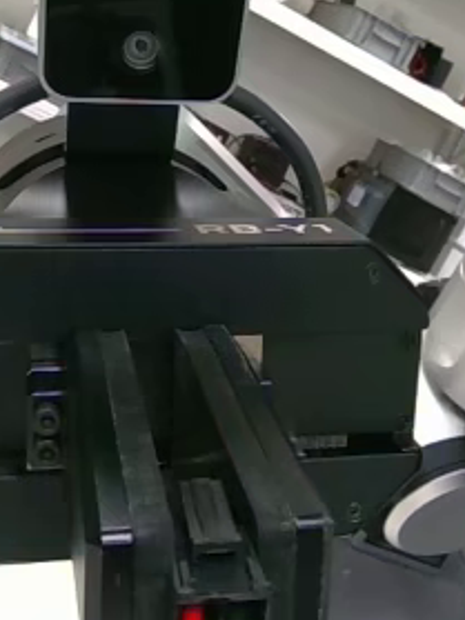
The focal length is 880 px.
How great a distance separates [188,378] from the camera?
162 mm

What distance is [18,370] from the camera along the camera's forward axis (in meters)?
0.18

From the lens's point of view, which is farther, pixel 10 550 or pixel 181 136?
pixel 181 136

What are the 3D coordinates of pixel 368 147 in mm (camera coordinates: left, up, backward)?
(-499, 601, -3187)

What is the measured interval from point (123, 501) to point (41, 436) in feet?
0.21

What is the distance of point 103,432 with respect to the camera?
0.14m

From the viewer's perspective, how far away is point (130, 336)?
0.18 m

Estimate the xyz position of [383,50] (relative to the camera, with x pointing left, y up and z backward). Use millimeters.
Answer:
(-475, 816, -2668)

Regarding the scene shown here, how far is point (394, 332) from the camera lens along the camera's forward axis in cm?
18.9

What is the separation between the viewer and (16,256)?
0.17 m

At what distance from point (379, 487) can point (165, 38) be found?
0.11 m

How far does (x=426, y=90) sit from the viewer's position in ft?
8.83

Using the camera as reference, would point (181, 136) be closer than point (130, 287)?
No

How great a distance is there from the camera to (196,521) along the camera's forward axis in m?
0.12

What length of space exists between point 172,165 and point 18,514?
0.303 feet

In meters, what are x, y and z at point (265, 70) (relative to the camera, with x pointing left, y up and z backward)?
(-0.116, 0.830, -2.941)

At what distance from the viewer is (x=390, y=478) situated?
196 millimetres

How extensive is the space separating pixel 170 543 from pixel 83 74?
111 millimetres

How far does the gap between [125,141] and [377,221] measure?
2764 mm

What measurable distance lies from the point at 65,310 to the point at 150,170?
5.9cm
